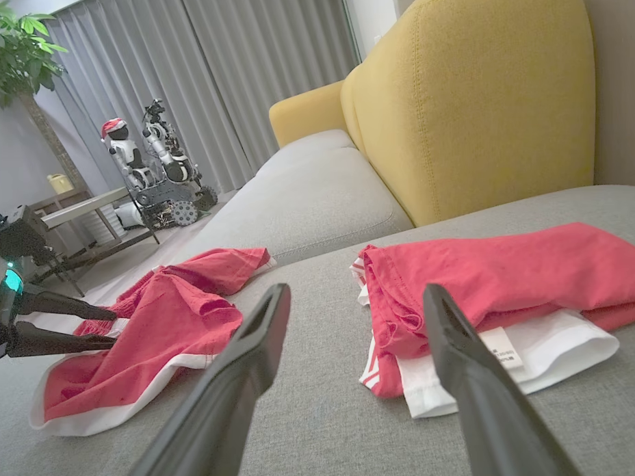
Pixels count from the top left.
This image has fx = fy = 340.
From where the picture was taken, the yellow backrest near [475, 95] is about 0.508 m away.
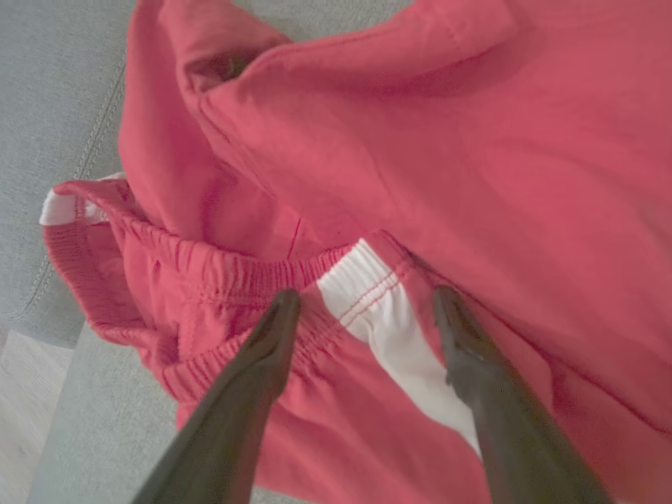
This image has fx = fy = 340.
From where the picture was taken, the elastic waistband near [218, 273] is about 0.120 m away.
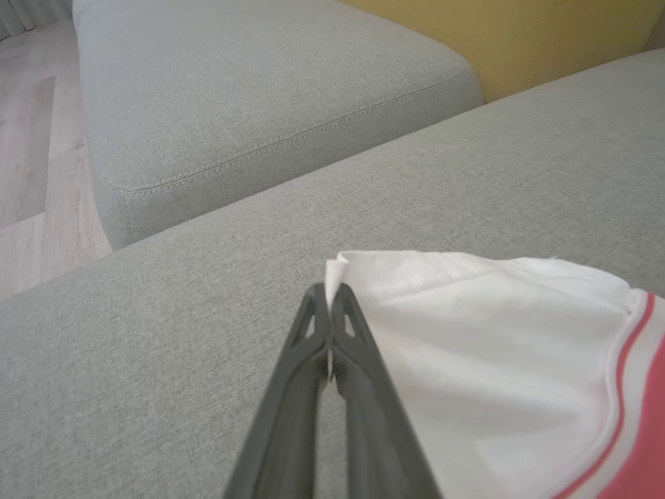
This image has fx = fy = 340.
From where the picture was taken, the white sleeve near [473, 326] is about 0.147 m away.
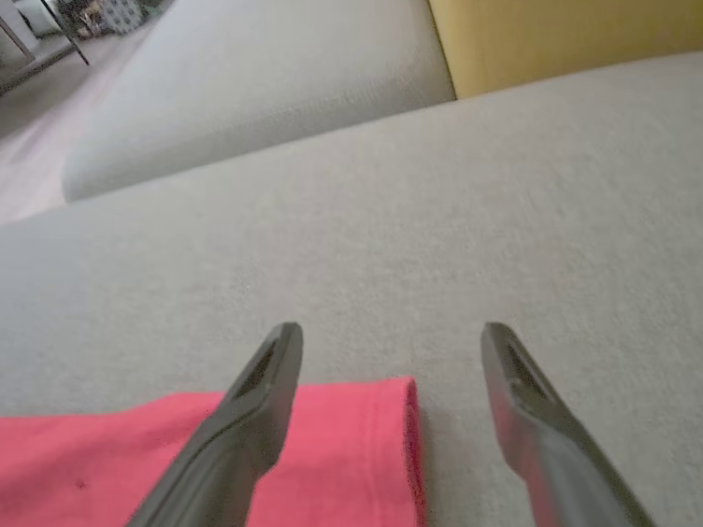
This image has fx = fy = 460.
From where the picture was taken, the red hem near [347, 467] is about 0.181 m away.
